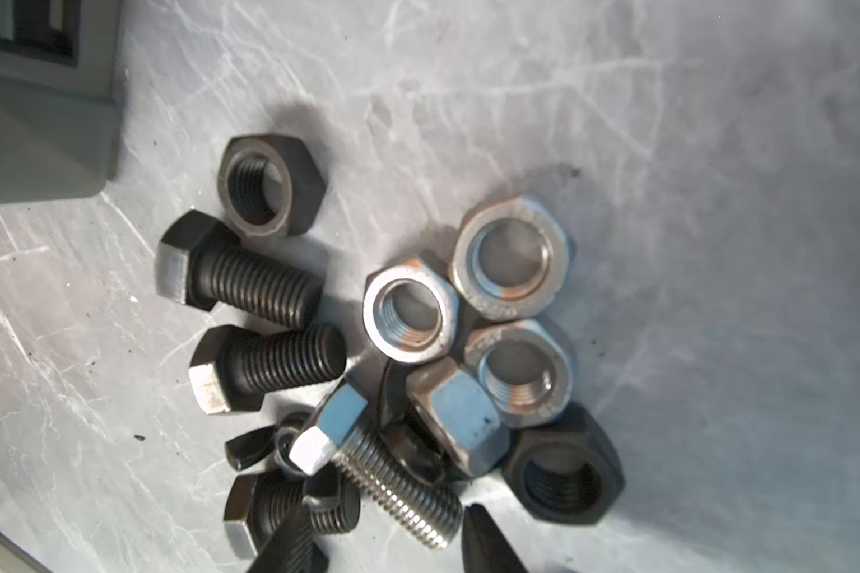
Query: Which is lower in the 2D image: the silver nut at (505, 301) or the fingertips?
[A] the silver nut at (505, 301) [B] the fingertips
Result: B
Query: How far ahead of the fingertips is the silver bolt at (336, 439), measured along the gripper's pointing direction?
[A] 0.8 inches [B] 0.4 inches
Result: B
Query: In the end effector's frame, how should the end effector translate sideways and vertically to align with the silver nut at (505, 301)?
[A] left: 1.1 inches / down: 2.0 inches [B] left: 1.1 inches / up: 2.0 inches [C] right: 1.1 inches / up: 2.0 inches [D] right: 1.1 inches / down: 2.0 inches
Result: C
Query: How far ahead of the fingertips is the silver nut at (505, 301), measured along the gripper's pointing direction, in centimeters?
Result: 1.2 centimeters
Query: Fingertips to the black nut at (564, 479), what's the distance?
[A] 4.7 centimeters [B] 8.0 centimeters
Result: A
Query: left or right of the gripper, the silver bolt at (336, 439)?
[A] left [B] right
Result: A
